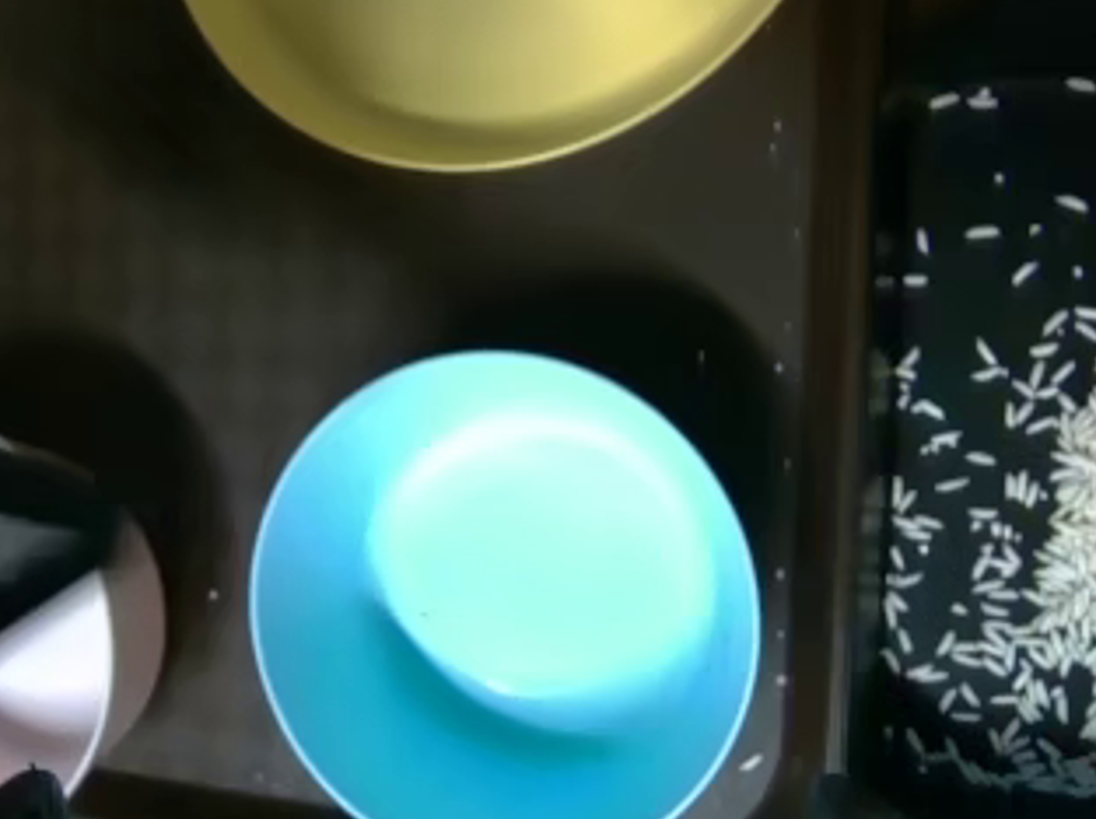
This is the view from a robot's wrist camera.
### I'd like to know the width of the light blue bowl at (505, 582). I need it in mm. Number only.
124

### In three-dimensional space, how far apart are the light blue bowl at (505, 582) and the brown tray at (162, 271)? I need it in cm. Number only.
13.8

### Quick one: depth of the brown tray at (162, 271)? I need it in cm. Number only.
33.7

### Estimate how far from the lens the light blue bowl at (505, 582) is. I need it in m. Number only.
0.300

